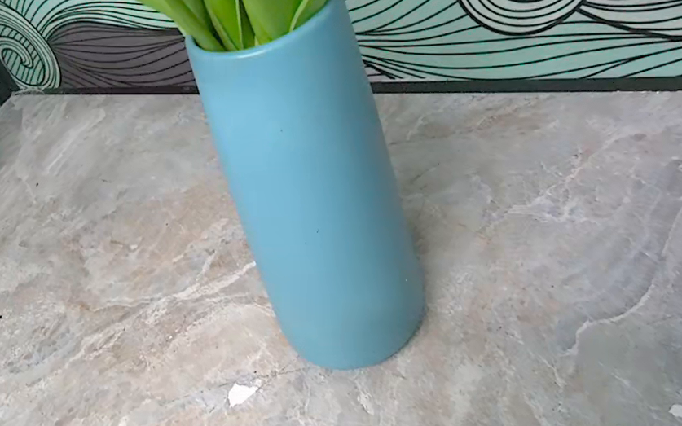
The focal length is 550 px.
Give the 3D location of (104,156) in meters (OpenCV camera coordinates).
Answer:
(-0.276, -0.061, 0.600)

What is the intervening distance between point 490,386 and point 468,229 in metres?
0.120

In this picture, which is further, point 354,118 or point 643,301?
point 643,301

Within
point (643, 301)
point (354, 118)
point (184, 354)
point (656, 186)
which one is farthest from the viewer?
point (656, 186)

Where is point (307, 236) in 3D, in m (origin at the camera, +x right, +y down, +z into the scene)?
(-0.019, 0.012, 0.285)

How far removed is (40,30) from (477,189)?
61.2 cm

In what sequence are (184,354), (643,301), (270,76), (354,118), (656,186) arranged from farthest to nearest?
(656,186) > (184,354) > (643,301) > (354,118) > (270,76)

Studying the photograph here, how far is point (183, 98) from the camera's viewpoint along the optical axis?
2.116 feet

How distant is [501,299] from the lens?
39.0 centimetres

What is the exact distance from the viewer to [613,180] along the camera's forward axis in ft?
1.441

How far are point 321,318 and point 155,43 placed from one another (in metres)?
0.473

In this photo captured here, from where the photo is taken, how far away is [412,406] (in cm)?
34.9

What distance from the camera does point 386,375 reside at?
14.36 inches

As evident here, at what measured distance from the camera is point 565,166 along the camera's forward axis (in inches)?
17.97

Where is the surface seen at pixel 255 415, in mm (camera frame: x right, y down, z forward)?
(-59, 127, 359)

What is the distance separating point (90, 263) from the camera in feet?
1.596

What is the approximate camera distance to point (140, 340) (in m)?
0.416

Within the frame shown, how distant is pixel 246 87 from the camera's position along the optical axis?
0.232 metres

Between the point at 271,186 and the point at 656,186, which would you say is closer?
the point at 271,186

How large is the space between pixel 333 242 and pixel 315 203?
0.027m

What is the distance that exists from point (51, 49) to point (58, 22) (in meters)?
0.049

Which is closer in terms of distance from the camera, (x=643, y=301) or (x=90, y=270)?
(x=643, y=301)

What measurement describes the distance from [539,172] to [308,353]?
227 mm
